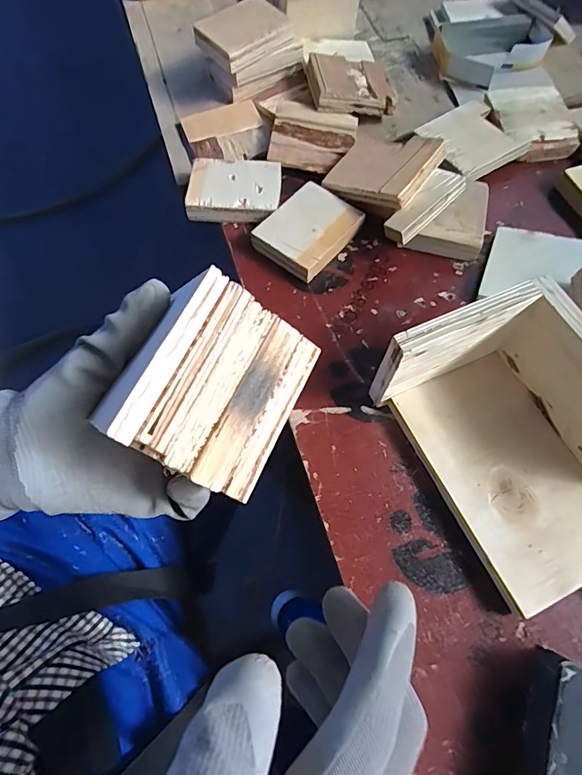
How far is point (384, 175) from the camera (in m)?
0.423
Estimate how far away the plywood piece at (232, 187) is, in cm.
45.2
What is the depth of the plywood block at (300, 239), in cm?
43.0
